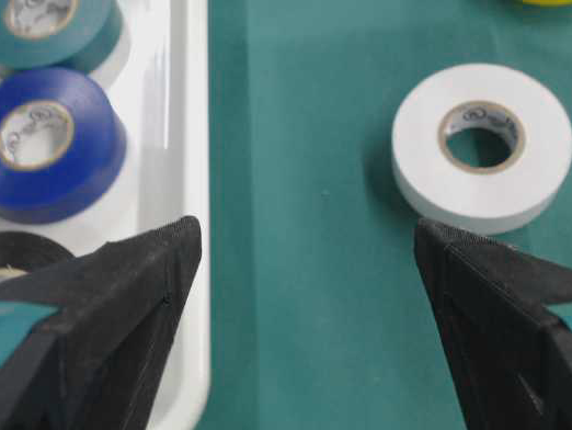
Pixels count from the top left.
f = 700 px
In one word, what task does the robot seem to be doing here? Sorting
Work out how far pixel (349,326) is from the camera's viewpoint. (in centimeters) Just the number. 29
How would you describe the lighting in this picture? Soft and fairly even
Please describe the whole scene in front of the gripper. Two dark gripper fingers reach in from the bottom corners over a green surface. A white roll of tape lies on the surface at the right, and a white tray at the left holds teal, blue and black rolls. Part of something yellow shows at the top right edge.
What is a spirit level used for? It is used to check whether a surface is perfectly horizontal or vertical.
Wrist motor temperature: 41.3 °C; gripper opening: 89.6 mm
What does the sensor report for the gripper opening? 89.6 mm
